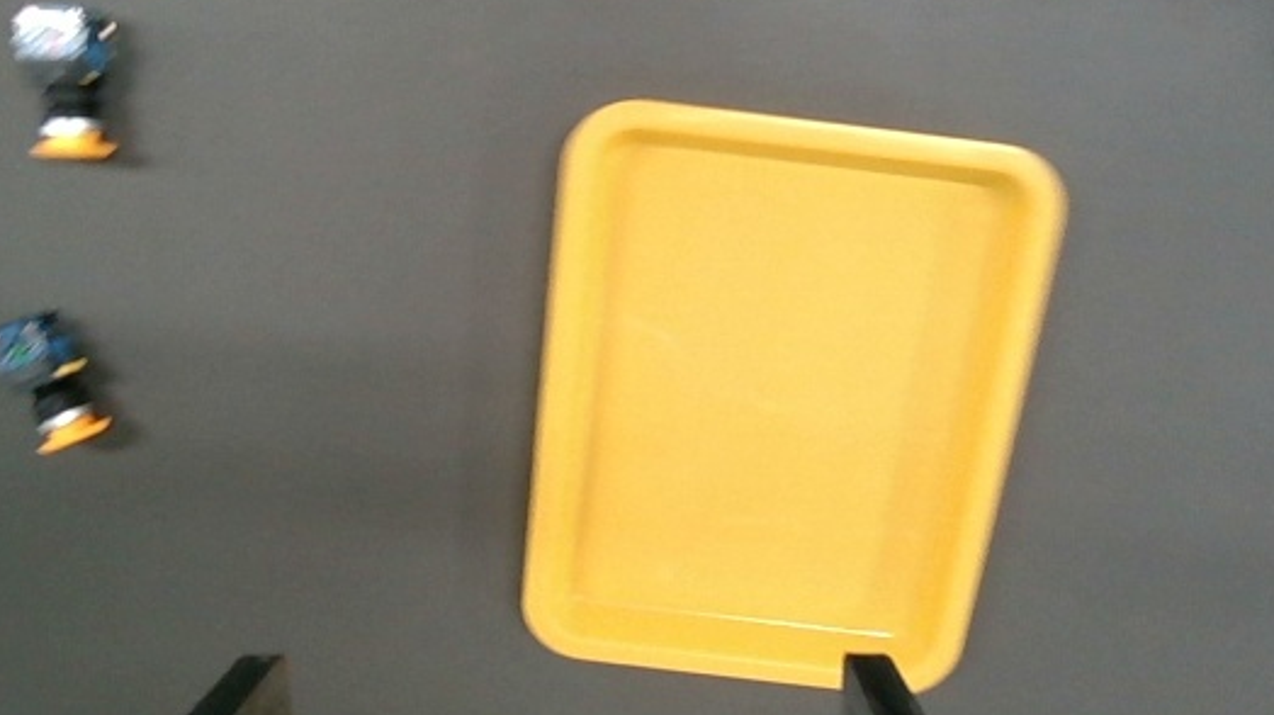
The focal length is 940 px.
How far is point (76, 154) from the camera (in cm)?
51.4
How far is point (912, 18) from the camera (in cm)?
50.0
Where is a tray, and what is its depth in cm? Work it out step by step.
Position in the image: (793, 305)
Opposite edges: (752, 677), (821, 122)
Apparent size = sqrt((821 - 752)**2 + (677 - 122)**2) = 559 px
True size ~ 33.2 cm
Depth = focal length * true size / apparent size = 940 * 33.2 / 559 = 55.8 cm
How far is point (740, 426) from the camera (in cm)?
56.1
